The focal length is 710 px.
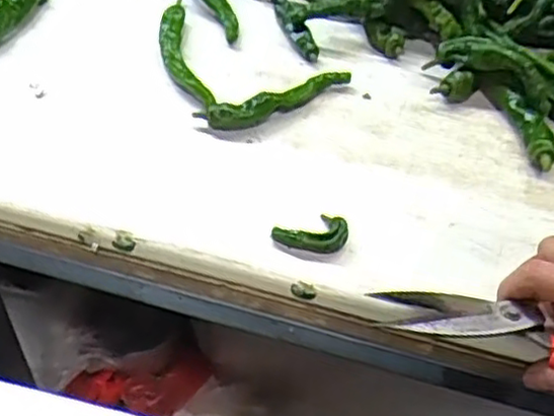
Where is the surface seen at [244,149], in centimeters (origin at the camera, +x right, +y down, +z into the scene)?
(-2.5, -4.6, 55.2)

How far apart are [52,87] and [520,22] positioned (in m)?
0.413

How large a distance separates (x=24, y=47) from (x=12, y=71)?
0.035 metres

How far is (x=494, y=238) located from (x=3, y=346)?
450mm

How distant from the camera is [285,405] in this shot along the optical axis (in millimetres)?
1050

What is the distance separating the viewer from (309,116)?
581 millimetres

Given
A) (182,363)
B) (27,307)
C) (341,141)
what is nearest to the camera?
(341,141)

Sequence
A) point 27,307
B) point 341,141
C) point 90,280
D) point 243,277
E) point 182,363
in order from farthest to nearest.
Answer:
point 182,363
point 27,307
point 341,141
point 90,280
point 243,277

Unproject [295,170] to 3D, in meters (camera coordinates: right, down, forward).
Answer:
(0.014, -0.028, 0.536)

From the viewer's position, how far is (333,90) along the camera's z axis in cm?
59.5

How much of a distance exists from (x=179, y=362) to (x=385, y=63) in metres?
0.565

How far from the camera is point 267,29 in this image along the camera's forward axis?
652mm

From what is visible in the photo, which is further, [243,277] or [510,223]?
[510,223]

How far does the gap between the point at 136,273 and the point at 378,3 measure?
0.325 metres

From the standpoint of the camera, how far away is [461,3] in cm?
62.3

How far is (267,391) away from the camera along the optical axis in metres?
1.043

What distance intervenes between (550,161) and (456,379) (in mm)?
190

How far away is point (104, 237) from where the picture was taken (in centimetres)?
46.1

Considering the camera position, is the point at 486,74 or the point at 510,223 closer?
the point at 510,223

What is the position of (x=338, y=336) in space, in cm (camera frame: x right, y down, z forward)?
(4.0, 8.4, 46.4)

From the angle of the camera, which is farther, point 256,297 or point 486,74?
point 486,74

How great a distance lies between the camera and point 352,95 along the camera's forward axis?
0.597 meters

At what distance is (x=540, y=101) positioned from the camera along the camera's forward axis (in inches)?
23.38
